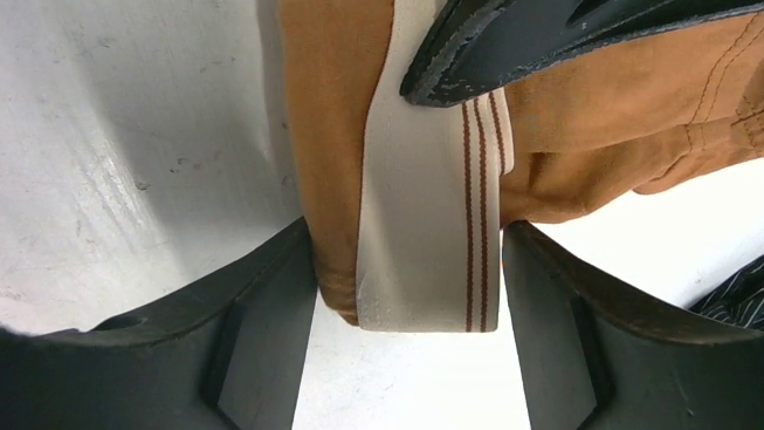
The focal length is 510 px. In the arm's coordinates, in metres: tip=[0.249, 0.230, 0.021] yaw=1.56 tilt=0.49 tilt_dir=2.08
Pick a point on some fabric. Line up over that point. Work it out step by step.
Fabric: pixel (439, 151)
Spot straight below the gripper: (409, 220)
Gap right in the picture ≈ 0.002 m
Gap up in the picture ≈ 0.034 m
Picture right, in the arm's axes = (cos(yaw), sin(yaw)) = (cos(1.56), sin(1.56)) = (0.011, 1.000)
Picture up, in the arm's axes = (-sin(yaw), cos(yaw)) = (-1.000, 0.011)
Move = gap right × picture right + gap up × picture up = 0.002 × (0.011, 1.000) + 0.034 × (-1.000, 0.011) = (-0.034, 0.002) m
Goal = tip + move = (0.249, 0.230) + (-0.034, 0.002) = (0.215, 0.232) m
Length of the move = √((-0.034)² + 0.002²) = 0.034 m
Lined up to begin with (within 0.02 m)? 0.034 ≥ 0.02, so no
